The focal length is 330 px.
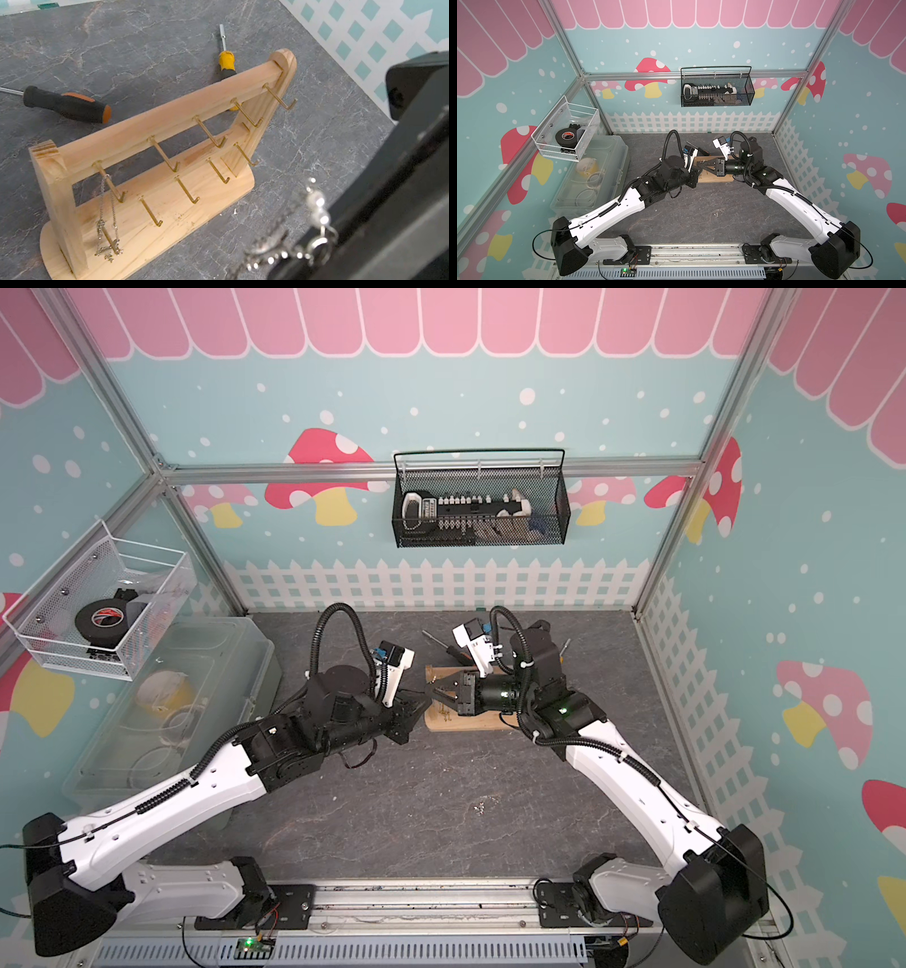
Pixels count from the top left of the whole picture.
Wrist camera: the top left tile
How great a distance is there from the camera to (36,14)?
50.6cm

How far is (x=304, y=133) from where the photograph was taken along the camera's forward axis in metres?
0.535

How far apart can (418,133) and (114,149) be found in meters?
0.190

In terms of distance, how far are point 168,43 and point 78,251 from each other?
37.0cm

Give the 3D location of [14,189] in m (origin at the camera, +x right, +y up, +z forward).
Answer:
(-0.223, -0.050, 0.365)

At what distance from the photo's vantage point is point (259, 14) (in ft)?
2.259

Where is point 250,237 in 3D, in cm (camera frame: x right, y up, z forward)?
(3.3, -11.3, 40.9)

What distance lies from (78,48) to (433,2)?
57.8 centimetres

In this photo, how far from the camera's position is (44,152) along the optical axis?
192 millimetres

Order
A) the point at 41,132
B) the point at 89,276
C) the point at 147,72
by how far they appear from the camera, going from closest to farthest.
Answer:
1. the point at 89,276
2. the point at 41,132
3. the point at 147,72

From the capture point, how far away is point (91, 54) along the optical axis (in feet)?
1.642

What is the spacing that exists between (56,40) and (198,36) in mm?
225

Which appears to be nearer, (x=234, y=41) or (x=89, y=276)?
(x=89, y=276)

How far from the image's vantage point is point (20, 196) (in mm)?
363

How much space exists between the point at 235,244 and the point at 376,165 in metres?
0.341

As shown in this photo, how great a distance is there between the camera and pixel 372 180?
75mm

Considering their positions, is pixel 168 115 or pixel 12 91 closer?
pixel 168 115

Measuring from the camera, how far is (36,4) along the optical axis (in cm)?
54.4

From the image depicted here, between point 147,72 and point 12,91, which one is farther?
point 147,72

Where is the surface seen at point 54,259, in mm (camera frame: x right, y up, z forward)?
(-164, -109, 329)

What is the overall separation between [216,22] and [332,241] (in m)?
0.606

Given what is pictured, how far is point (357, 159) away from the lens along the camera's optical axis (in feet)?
1.761

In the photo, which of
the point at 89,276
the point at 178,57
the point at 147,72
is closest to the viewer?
the point at 89,276
